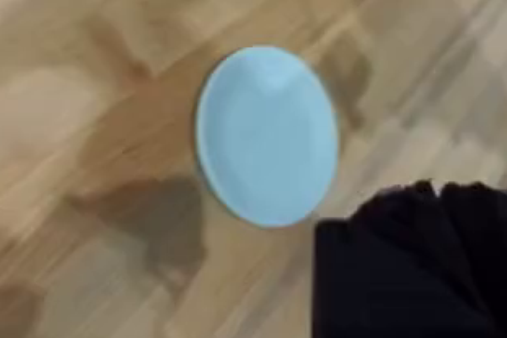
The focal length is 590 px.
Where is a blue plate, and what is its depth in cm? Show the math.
Pixel: (266, 136)
Edges: (266, 46), (266, 227)
Size in pixels = 227 - 46 = 181 px
Physical size ≈ 11.6 cm
Depth = focal length · physical size / size in pixels = 590 · 11.6 / 181 = 37.8 cm
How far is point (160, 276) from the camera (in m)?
0.322
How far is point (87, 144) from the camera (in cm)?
30.3
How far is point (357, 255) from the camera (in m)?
0.150
